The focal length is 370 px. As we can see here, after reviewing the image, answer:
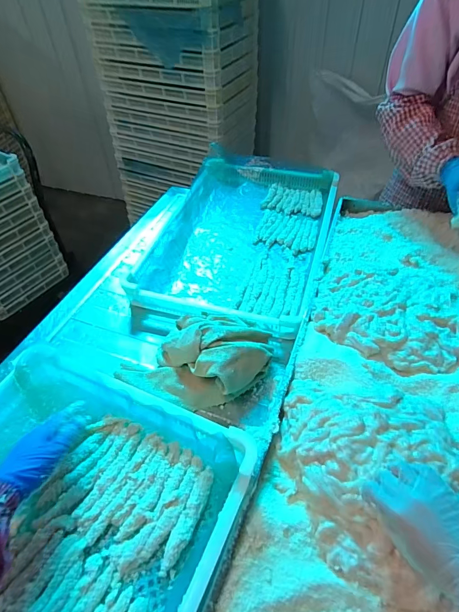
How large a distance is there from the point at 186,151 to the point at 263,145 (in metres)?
0.618

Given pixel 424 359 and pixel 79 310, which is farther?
pixel 79 310

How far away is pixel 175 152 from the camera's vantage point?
169.6 cm

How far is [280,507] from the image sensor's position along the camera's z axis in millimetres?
467

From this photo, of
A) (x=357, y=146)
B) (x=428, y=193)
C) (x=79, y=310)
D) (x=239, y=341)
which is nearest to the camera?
(x=239, y=341)

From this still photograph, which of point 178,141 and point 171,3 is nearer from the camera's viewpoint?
point 171,3

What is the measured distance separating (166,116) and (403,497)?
1.636 metres

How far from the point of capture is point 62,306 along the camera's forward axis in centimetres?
81.6

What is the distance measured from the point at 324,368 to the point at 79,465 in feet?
1.230

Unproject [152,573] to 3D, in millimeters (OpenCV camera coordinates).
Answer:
(-87, 301, 419)

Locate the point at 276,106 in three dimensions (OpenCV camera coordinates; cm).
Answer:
(23.3, -100.3, 186.9)

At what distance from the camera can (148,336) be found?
755 millimetres

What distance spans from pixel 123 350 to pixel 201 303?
0.186 m

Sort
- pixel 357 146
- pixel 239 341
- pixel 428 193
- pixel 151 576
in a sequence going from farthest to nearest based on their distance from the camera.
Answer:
pixel 357 146, pixel 428 193, pixel 239 341, pixel 151 576

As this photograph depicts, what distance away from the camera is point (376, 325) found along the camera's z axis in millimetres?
604

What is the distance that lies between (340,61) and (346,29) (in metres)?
0.117

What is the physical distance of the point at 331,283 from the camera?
710 millimetres

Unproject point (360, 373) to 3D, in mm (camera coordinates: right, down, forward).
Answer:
(194, 101, 551)

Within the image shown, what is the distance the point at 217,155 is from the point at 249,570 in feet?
3.489

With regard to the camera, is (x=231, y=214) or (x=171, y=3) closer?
(x=231, y=214)

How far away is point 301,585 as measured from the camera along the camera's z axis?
1.357ft

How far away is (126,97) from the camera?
162.5 cm

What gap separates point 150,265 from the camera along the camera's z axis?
0.845m
